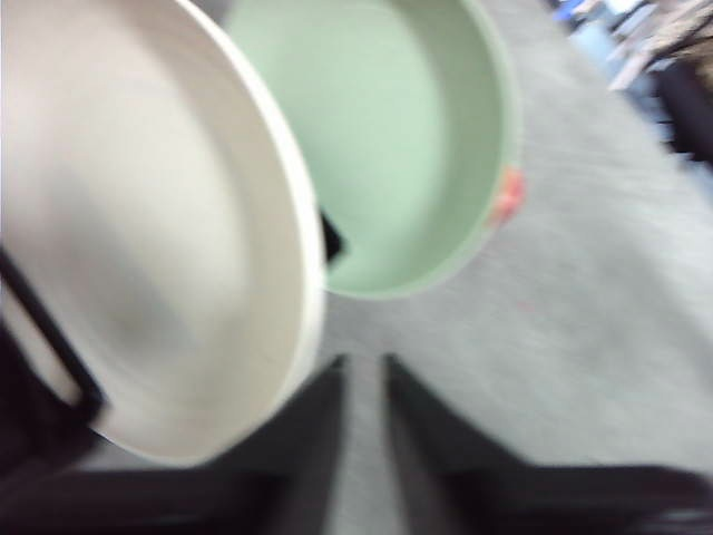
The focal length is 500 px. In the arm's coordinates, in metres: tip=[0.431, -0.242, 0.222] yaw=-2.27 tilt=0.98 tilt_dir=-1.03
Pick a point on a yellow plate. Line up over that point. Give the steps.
Yellow plate: pixel (144, 234)
Where the gripper would land: (209, 496)
Gap right in the picture ≈ -0.062 m
Gap up in the picture ≈ 0.091 m
Picture right, in the arm's axes = (cos(yaw), sin(yaw)) = (cos(-2.27), sin(-2.27)) = (-0.644, -0.765)
Picture up, in the arm's axes = (-sin(yaw), cos(yaw)) = (0.765, -0.644)
Move = gap right · picture right + gap up · picture up = -0.062 · (-0.644, -0.765) + 0.091 · (0.765, -0.644) = (0.110, -0.011) m
Target = tip + move = (0.431, -0.242) + (0.110, -0.011) = (0.541, -0.253) m
Distance to move = √(0.110² + (-0.011)²) = 0.111 m
Already lined up (within 0.02 m)? 0.111 ≥ 0.02, so no
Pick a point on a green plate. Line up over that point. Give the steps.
Green plate: pixel (390, 144)
Where the gripper would land: (209, 496)
Gap right in the picture ≈ 0.055 m
Gap up in the picture ≈ 0.180 m
Picture right, in the arm's axes = (cos(yaw), sin(yaw)) = (cos(-2.27), sin(-2.27)) = (-0.644, -0.765)
Picture up, in the arm's axes = (-sin(yaw), cos(yaw)) = (0.765, -0.644)
Move = gap right · picture right + gap up · picture up = 0.055 · (-0.644, -0.765) + 0.180 · (0.765, -0.644) = (0.102, -0.158) m
Target = tip + move = (0.431, -0.242) + (0.102, -0.158) = (0.533, -0.400) m
Distance to move = √(0.102² + (-0.158)²) = 0.188 m
Already lined up (within 0.02 m)? 0.188 ≥ 0.02, so no
